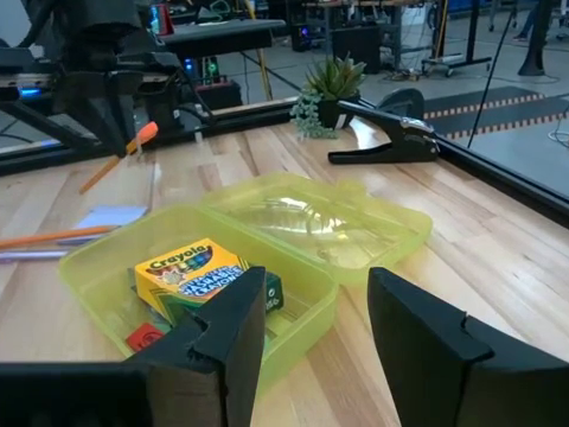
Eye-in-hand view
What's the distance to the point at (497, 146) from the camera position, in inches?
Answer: 92.9 in
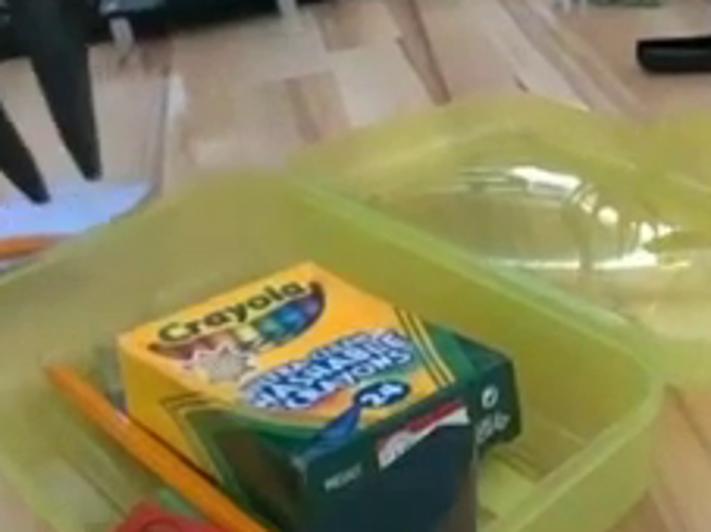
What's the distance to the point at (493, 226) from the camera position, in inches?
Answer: 15.9 in
